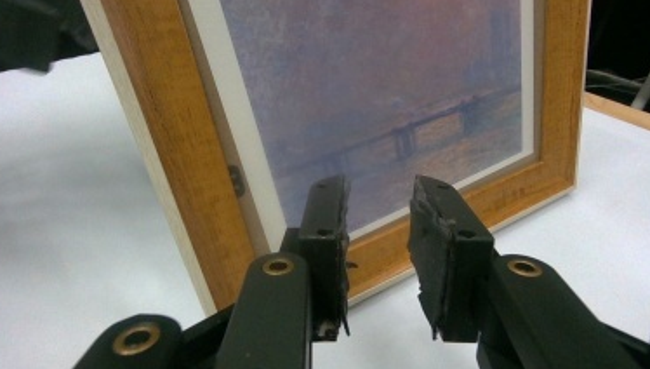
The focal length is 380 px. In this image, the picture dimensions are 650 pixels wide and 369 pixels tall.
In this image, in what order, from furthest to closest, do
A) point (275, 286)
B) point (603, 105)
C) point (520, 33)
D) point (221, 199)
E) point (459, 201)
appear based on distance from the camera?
1. point (603, 105)
2. point (520, 33)
3. point (221, 199)
4. point (459, 201)
5. point (275, 286)

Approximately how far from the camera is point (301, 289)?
0.07m

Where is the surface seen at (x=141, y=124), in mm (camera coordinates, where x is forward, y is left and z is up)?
(118, 56, 18)

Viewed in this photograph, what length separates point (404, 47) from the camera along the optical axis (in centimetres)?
18.3

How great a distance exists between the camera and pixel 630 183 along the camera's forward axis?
27.0 cm

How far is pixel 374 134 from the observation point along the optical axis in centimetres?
19.1

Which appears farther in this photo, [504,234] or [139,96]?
[504,234]

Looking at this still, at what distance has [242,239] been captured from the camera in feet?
0.55

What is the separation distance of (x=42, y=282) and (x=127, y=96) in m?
0.16

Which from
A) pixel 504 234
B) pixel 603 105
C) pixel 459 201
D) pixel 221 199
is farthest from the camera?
pixel 603 105

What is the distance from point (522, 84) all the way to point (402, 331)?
158 mm

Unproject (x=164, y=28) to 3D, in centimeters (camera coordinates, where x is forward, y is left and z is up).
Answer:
(12.5, 5.2, 5.0)

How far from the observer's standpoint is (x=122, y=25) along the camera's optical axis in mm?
107

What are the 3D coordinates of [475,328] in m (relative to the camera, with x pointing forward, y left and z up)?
(0.080, -0.033, -0.031)

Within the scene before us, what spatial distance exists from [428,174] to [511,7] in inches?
3.91

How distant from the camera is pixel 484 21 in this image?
0.20 metres

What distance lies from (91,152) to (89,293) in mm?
146

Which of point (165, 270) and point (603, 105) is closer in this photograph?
point (165, 270)

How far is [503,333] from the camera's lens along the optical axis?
2.71 inches

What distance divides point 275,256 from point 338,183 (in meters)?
0.04

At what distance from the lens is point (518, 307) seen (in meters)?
0.06

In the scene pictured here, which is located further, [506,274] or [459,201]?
[459,201]
